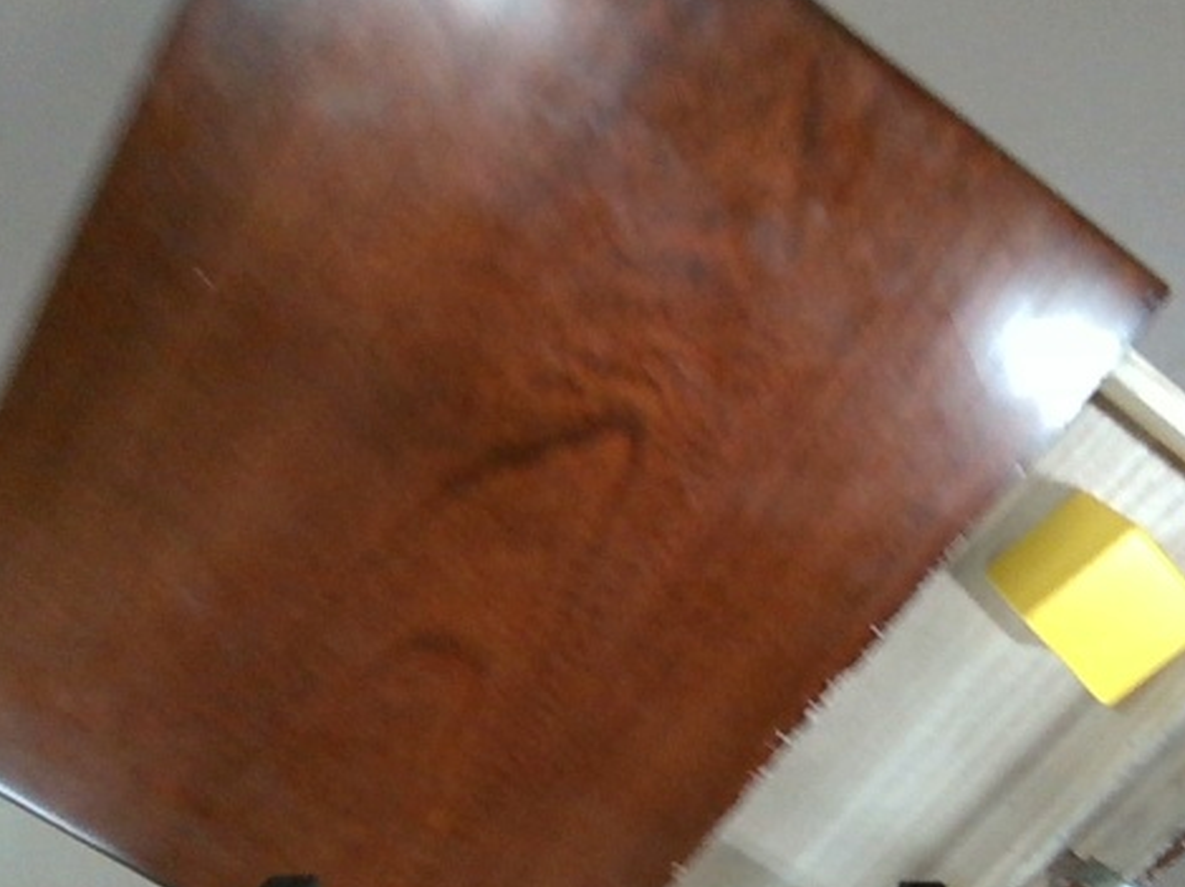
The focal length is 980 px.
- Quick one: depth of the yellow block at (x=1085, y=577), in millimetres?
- 332 millimetres.
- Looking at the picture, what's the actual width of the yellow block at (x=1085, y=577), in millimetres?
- 66 millimetres.
